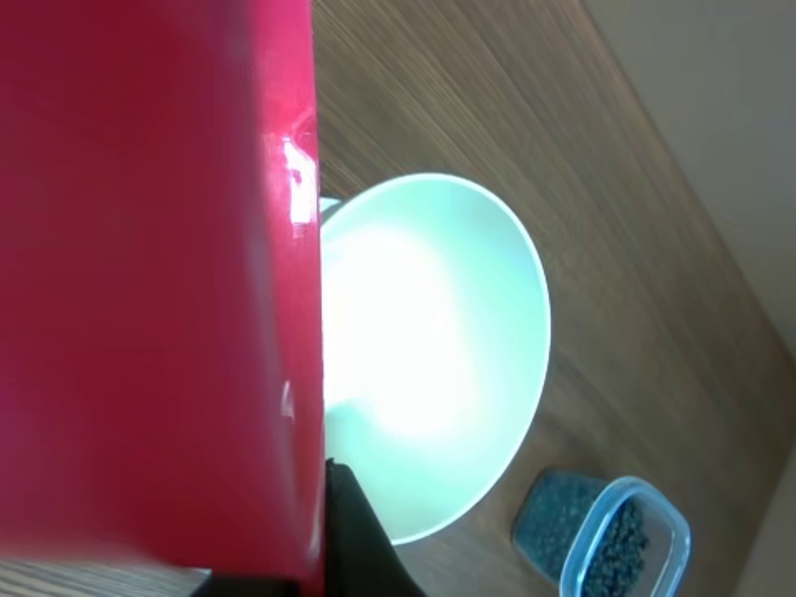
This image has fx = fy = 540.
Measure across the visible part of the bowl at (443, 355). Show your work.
Actual span ~ 16.3 cm
Edges: (432, 174), (441, 529)
Span in the image = sqrt((441 - 432)**2 + (529 - 174)**2) = 355 px
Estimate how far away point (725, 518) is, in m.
0.680
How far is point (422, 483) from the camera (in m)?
0.274
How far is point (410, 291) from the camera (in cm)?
30.4
